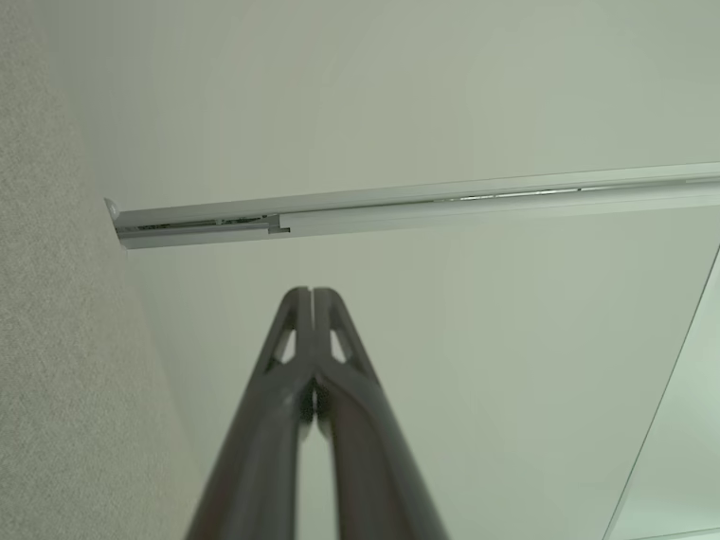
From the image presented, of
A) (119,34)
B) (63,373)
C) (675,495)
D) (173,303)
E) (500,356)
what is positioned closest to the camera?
(63,373)

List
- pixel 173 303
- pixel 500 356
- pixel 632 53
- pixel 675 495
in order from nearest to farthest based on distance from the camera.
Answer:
pixel 632 53 → pixel 173 303 → pixel 500 356 → pixel 675 495

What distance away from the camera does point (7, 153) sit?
0.778 feet

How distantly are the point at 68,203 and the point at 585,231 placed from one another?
30.30 inches

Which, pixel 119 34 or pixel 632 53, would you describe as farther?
pixel 632 53

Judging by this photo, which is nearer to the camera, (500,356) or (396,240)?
(396,240)

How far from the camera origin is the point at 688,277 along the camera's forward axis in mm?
886

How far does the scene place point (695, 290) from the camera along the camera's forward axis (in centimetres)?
90.4

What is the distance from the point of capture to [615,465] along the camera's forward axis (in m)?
1.146

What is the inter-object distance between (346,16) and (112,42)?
1.015 ft

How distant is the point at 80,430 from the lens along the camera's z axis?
0.280 meters

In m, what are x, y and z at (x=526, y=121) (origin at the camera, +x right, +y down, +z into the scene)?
(0.249, -0.223, 0.715)

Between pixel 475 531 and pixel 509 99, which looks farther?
pixel 475 531

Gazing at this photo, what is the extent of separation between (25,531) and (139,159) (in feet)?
1.834

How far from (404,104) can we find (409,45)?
0.260 ft

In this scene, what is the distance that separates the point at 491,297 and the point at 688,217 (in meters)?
0.353

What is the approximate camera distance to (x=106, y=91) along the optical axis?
60.8 cm

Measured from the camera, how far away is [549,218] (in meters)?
0.791

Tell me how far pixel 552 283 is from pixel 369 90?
1.552ft

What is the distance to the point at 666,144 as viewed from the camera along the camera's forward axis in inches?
29.97

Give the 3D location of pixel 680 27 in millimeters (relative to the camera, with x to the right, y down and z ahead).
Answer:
(449, -340, 667)

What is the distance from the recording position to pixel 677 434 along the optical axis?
1.093m

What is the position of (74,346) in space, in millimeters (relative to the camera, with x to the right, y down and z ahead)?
(-183, 49, 285)
